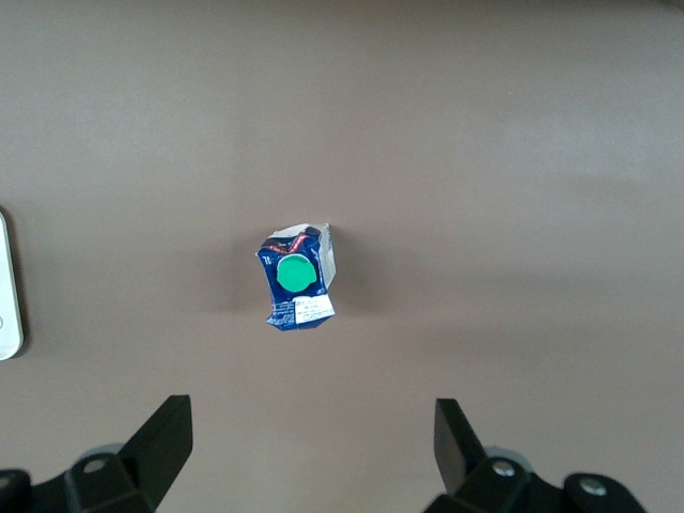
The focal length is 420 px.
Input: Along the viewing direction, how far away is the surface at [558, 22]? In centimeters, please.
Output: The camera is 51.7 centimeters from the surface at [558, 22].
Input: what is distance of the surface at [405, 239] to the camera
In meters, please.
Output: Roughly 0.559 meters from the viewpoint.
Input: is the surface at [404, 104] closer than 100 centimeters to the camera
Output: Yes
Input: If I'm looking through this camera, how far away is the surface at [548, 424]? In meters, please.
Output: The surface at [548, 424] sits about 0.607 meters away.
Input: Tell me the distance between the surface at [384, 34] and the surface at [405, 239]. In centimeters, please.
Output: Close to 26.1 centimeters.
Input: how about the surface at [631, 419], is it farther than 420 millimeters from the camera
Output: Yes
